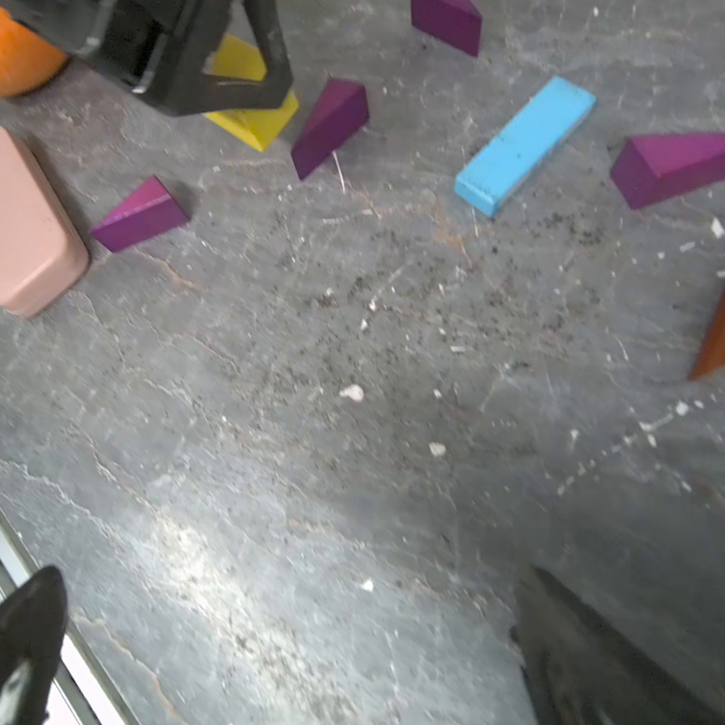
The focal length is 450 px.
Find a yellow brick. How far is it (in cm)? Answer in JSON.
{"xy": [257, 127], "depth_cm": 21.4}
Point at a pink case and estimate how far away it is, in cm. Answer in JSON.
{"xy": [28, 250], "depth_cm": 31.8}
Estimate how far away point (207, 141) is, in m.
0.350
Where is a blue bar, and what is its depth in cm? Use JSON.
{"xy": [559, 106], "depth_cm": 26.7}
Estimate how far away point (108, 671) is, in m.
0.241
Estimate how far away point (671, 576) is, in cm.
19.6
